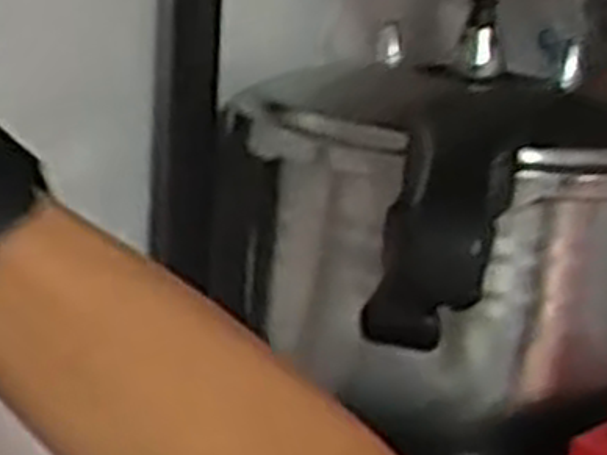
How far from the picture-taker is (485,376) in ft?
1.967

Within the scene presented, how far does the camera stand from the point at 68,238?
1.133 ft

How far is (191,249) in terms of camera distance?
26.07 inches

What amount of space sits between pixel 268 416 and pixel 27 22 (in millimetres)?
324

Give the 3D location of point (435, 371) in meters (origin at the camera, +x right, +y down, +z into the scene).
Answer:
(0.063, 0.069, 0.595)

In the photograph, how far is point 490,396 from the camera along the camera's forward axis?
1.944 feet

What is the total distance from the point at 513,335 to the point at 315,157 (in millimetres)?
131

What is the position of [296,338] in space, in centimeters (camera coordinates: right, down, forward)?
(-0.4, 5.7, 63.4)

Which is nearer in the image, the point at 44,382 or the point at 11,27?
the point at 44,382

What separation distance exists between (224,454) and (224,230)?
1.120 ft

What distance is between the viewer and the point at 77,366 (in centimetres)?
33.2

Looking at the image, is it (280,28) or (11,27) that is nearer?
(11,27)

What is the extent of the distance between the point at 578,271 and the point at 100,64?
25.9 cm

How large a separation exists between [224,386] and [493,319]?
11.79 inches

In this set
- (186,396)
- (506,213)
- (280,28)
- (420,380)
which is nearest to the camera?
(186,396)

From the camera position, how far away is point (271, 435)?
1.042 feet

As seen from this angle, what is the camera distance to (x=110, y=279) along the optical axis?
33.6 cm

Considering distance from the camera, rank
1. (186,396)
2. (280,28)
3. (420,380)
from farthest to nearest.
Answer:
(280,28) > (420,380) > (186,396)

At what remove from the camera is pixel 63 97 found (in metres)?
0.614

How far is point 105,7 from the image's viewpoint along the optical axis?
62.5 centimetres

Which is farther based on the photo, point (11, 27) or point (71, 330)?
point (11, 27)

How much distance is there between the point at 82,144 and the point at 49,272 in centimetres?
30.0

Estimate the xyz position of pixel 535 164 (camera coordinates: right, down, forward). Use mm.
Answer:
(111, -30, 596)
